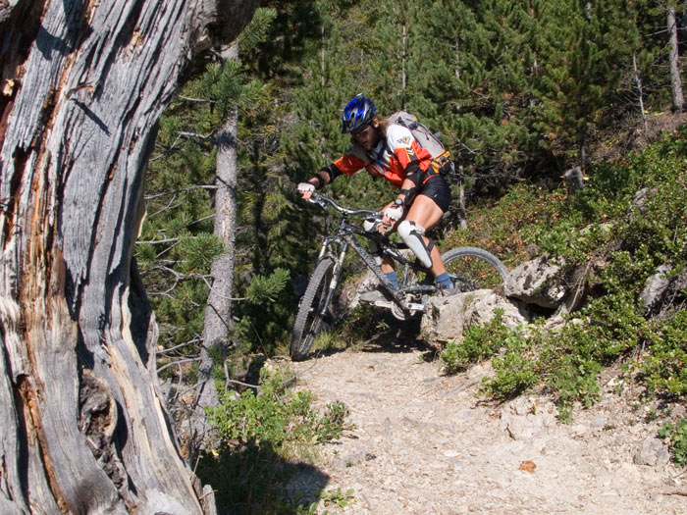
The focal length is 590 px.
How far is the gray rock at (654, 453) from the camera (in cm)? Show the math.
Endpoints: (633, 455), (670, 455)
True span: about 22.4 cm
Span in the image = 670 - 633 = 37 px
Depth = focal length * true span / span in the image = 590 * 22.4 / 37 = 357.2 cm
